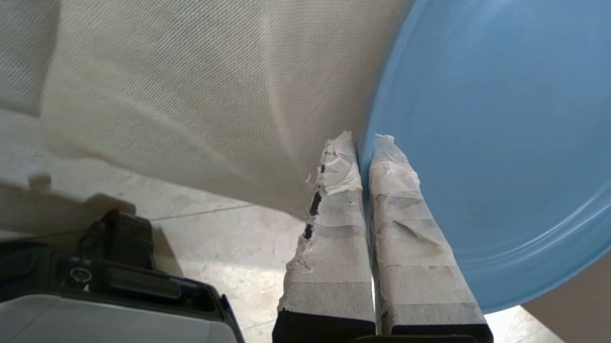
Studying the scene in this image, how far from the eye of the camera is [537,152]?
182mm

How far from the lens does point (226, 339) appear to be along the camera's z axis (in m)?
0.521

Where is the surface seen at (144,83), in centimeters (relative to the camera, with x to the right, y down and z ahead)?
(-5.0, -2.8, 12.3)

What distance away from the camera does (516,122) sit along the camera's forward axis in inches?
6.69

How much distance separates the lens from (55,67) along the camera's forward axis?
0.373 feet

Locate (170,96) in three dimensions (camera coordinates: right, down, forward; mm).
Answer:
(-44, -25, 129)

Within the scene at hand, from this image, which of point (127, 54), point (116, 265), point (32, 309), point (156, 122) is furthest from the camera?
point (116, 265)

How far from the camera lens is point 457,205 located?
18.0 cm

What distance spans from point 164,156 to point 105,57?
0.152 feet

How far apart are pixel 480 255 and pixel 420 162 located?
7.3cm

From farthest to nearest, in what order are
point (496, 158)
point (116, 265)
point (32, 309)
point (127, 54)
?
point (116, 265) > point (32, 309) > point (496, 158) > point (127, 54)

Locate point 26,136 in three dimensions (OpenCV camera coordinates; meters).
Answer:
(-0.377, -0.047, 0.539)

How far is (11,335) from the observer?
1.280 feet

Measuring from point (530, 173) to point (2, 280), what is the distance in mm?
470

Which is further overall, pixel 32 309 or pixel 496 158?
pixel 32 309

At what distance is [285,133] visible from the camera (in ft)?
0.473

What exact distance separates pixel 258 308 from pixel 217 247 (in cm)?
21.4

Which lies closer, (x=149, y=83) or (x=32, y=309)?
(x=149, y=83)

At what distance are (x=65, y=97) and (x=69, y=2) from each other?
3.3 cm

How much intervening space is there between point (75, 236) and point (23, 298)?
0.264m

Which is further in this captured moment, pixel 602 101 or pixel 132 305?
pixel 132 305

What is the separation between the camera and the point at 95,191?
2.003ft

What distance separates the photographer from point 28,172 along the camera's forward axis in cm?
55.8
